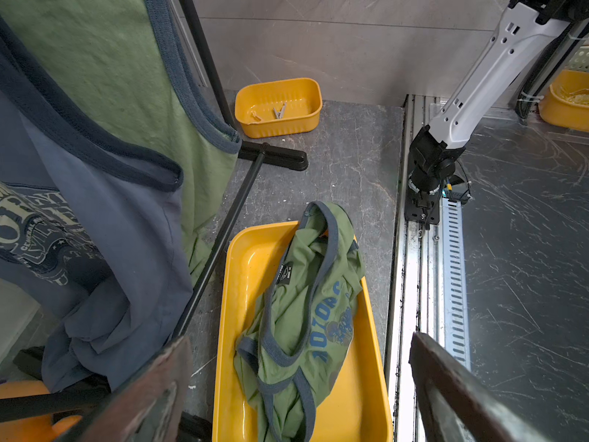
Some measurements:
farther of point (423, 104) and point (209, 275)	point (423, 104)
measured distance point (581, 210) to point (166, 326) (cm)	86.9
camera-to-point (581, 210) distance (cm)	51.7
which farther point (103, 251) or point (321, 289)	point (321, 289)
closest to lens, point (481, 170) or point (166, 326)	point (166, 326)
